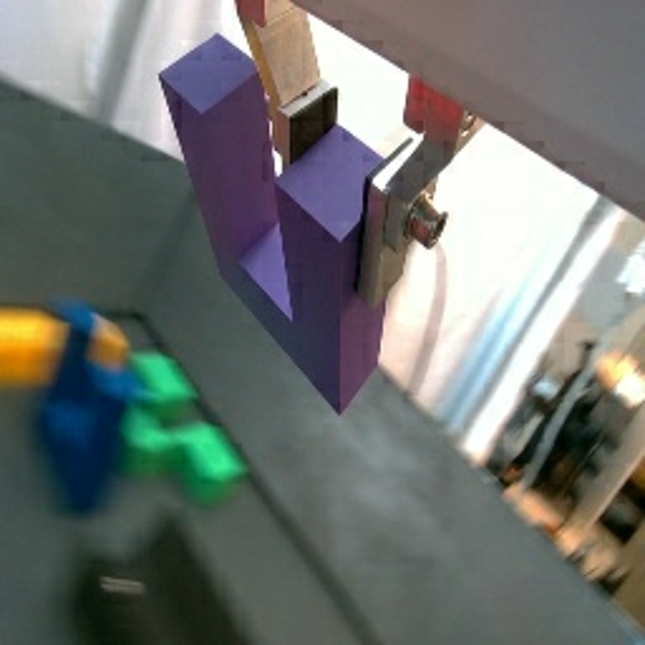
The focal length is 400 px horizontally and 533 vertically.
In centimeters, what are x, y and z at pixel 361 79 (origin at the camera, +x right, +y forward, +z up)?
(7.9, 66.7, 31.3)

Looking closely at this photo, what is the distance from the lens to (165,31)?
2.971 feet

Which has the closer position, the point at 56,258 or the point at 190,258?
the point at 56,258

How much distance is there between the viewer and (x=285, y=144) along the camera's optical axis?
0.13 m

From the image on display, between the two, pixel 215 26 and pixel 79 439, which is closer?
pixel 79 439

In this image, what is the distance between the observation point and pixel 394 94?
2.097 ft

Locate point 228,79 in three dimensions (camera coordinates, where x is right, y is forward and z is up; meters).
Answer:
(-0.034, 0.152, 0.071)

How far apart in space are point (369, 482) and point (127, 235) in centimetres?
43.2

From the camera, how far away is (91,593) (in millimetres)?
269

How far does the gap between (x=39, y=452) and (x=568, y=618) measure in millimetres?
548

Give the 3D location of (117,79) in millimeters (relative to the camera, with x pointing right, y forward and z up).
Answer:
(-476, 941, 445)

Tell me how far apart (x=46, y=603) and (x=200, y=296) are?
375mm

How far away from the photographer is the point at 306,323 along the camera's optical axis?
165 mm

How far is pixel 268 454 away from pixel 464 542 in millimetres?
247

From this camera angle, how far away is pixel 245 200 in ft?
0.59

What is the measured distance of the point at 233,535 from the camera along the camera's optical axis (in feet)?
1.36

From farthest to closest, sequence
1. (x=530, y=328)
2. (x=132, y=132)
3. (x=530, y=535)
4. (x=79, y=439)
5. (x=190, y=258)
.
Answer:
(x=132, y=132)
(x=190, y=258)
(x=530, y=328)
(x=530, y=535)
(x=79, y=439)

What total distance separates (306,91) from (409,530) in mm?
426

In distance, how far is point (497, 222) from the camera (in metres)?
0.57

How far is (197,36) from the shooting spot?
0.88 m

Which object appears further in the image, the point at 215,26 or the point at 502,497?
the point at 215,26

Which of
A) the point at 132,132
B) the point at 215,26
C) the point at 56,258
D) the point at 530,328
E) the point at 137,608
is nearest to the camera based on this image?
the point at 137,608

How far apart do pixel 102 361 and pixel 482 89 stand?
0.36 metres
